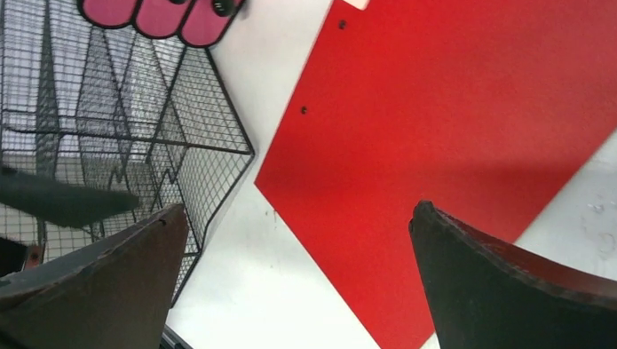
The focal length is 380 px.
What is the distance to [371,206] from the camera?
0.313 meters

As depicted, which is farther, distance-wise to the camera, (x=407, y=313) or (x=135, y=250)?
(x=407, y=313)

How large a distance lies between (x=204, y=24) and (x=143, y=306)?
473 mm

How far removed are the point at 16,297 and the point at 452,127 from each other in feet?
0.828

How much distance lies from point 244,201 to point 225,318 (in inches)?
6.83

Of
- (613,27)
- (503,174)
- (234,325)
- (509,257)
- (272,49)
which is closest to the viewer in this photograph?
(509,257)

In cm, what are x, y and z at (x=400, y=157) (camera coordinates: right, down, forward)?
(7.0, -1.3, 29.1)

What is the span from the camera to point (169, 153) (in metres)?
0.705

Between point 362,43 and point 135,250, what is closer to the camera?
point 135,250

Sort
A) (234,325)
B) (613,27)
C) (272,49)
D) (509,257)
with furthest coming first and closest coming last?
(234,325) → (272,49) → (613,27) → (509,257)

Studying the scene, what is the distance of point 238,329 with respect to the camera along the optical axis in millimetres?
503

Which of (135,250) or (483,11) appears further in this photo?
(483,11)

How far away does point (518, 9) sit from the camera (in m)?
0.226

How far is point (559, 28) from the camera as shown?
212mm

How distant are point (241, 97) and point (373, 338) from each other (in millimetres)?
330

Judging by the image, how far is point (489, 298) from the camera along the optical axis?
89 mm

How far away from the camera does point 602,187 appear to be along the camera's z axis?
0.665ft

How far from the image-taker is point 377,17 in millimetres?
303

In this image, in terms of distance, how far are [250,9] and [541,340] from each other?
493 millimetres

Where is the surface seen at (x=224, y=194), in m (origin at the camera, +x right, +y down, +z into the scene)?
(-0.118, 0.027, 0.533)

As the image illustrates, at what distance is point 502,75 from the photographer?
0.235 m

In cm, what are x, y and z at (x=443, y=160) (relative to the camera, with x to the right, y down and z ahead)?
(9.3, -1.0, 26.6)

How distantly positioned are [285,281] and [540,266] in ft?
1.180
